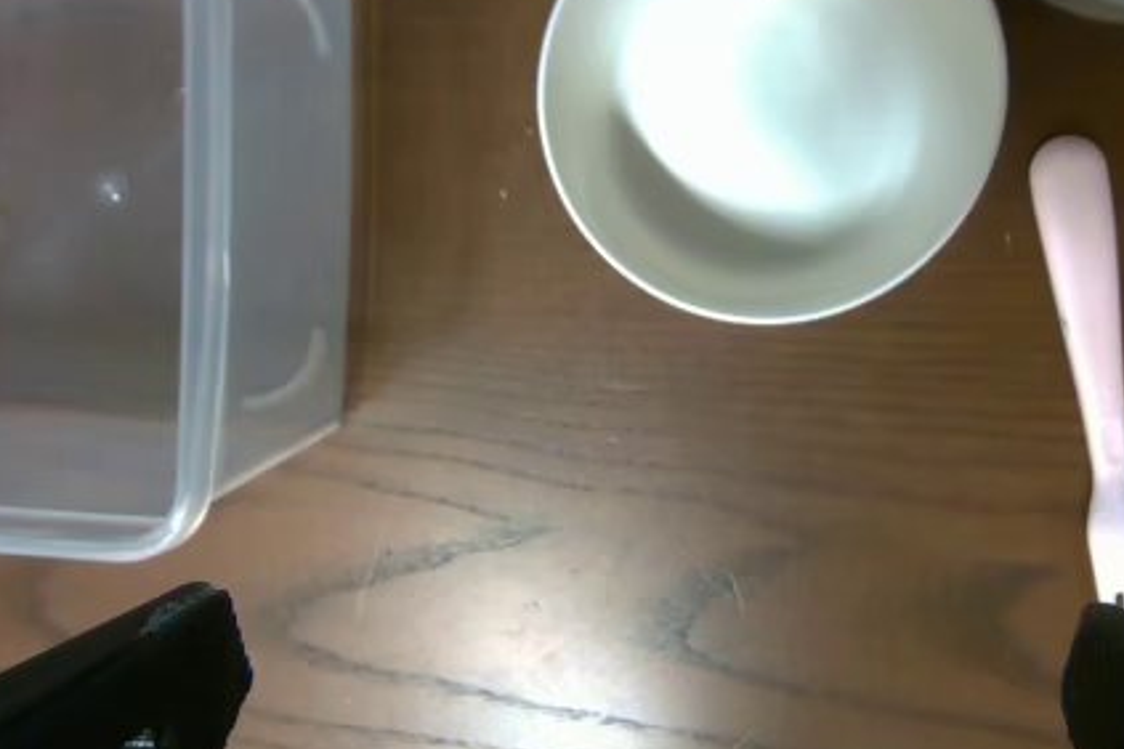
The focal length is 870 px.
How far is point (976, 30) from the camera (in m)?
0.215
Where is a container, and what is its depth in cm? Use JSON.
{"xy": [78, 33], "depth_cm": 28.5}
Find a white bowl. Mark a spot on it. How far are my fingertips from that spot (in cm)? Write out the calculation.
Where the fingertips would meet: at (638, 666), depth: about 9.5 cm
White bowl: at (774, 86), depth: about 26.2 cm
Ahead = object depth - fingertip depth = 26.2 - 9.5 = 16.7 cm
Right of the fingertips: about 4.1 cm
Down from the fingertips: about -11.5 cm
Distance = sqrt(ahead^2 + right^2 + down^2) = sqrt(16.7^2 + 4.1^2 + (-11.5)^2) = 20.7 cm
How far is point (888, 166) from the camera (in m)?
0.258
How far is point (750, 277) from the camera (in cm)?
25.9
